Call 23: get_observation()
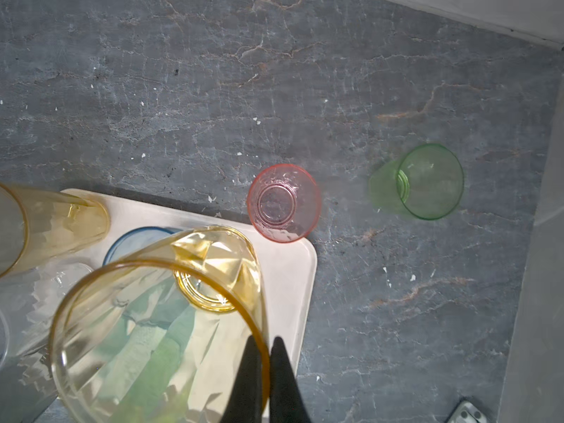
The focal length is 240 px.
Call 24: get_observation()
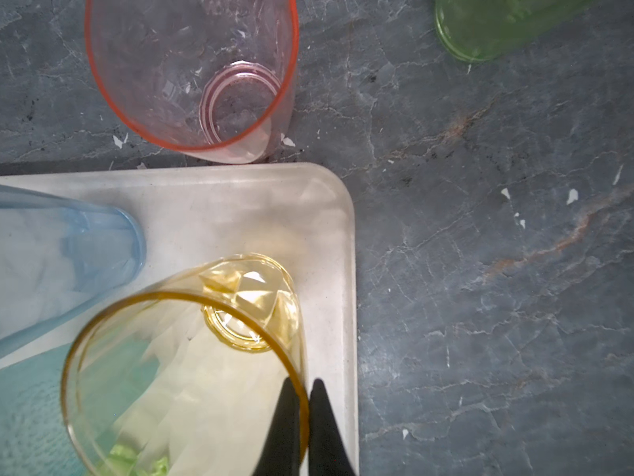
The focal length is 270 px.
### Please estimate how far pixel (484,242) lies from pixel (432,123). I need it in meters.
0.089

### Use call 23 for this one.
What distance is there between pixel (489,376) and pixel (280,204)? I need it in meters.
0.426

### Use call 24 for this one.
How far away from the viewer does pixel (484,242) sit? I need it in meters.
0.202

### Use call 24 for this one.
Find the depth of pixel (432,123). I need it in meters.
0.194

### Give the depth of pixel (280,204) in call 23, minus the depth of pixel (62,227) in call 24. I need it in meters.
0.228

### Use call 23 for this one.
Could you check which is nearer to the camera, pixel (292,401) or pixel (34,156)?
pixel (292,401)

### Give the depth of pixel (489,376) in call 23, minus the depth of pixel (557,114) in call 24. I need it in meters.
0.208

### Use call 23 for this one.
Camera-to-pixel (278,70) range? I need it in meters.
0.353

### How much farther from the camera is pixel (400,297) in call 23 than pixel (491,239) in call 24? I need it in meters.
0.181

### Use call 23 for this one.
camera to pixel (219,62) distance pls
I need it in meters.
0.342

